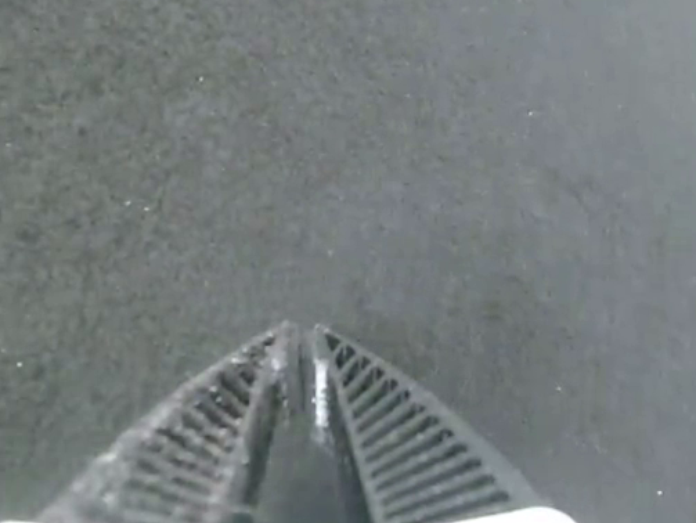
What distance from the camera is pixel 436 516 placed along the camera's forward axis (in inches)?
3.58

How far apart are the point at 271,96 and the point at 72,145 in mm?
58

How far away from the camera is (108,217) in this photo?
16.1 cm

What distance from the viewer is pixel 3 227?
0.151m

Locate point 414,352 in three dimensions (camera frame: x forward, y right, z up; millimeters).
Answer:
(184, 19, -27)

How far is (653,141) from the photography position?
25.2cm

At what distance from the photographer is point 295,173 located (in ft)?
0.606

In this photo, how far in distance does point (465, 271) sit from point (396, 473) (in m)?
0.109

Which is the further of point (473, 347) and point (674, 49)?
point (674, 49)

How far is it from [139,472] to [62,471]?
0.060m

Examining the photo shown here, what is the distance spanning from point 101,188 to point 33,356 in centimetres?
4.4

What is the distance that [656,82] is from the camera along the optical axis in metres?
0.263

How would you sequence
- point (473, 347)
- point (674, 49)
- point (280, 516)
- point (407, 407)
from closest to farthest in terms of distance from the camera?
point (407, 407), point (280, 516), point (473, 347), point (674, 49)

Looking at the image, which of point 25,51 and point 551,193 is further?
point 551,193

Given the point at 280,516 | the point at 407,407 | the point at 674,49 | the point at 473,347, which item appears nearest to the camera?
the point at 407,407

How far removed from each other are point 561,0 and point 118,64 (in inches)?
6.96

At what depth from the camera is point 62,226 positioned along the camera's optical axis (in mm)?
156

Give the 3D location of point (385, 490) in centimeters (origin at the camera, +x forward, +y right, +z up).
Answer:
(9.6, 0.6, -3.5)

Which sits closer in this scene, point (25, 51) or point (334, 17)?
point (25, 51)

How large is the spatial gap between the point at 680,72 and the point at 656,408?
0.148 meters

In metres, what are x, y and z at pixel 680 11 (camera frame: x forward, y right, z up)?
(0.283, 0.151, 0.113)

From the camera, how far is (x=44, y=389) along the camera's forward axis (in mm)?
145

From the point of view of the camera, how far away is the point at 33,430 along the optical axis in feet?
0.465
